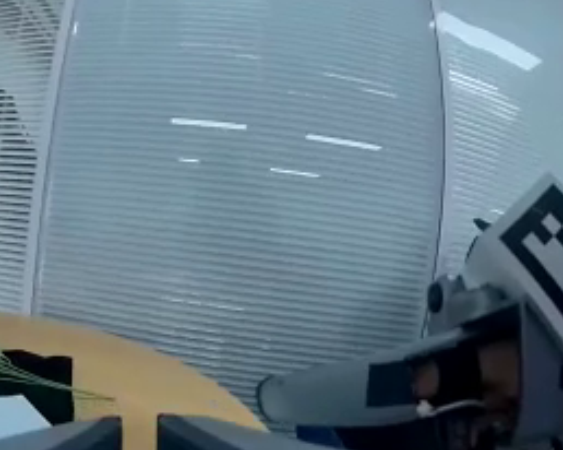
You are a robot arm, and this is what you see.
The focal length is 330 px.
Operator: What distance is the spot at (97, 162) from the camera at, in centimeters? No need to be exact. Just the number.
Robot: 76
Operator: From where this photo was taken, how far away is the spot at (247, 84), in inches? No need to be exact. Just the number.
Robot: 34
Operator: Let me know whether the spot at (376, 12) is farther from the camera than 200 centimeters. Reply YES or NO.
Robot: NO
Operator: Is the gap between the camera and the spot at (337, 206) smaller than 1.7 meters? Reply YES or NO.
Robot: YES
